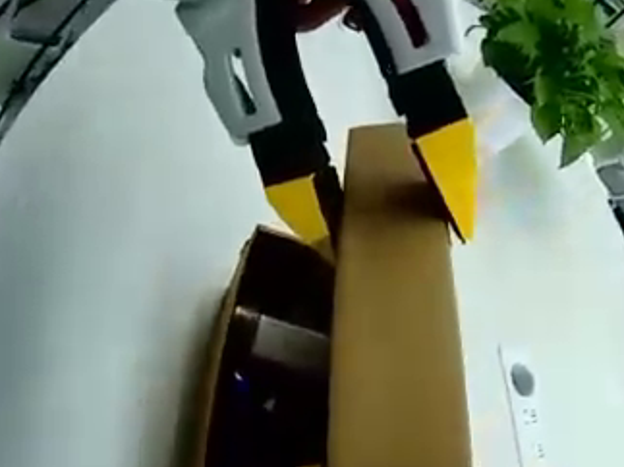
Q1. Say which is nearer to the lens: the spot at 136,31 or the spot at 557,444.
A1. The spot at 557,444

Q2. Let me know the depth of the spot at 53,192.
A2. 31.6 cm

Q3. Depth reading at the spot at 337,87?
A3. 57.7 cm

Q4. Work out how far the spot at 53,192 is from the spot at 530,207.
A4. 68.7 cm

